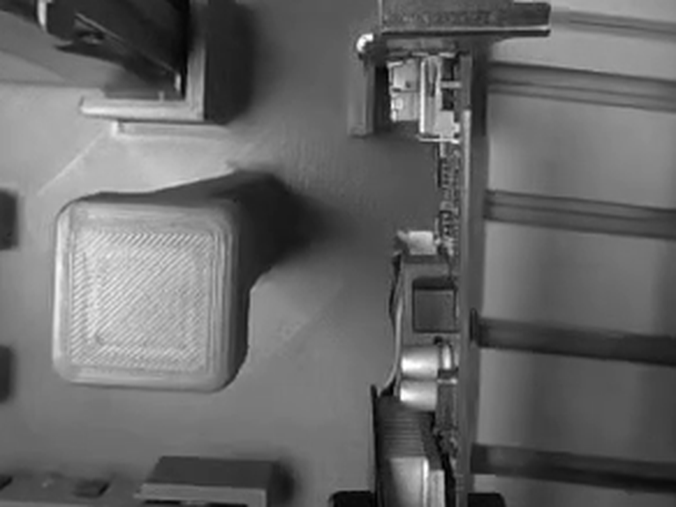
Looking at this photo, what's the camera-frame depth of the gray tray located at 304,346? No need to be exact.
Approx. 11 in.
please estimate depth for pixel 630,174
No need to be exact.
Approx. 11 in.
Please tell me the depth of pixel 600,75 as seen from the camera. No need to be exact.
Approx. 11 in.
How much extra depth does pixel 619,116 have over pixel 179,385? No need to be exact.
Approx. 5 in.
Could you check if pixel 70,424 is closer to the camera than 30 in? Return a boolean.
True
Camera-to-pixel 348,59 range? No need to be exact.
Approx. 11 in.
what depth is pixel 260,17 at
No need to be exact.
Approx. 11 in.
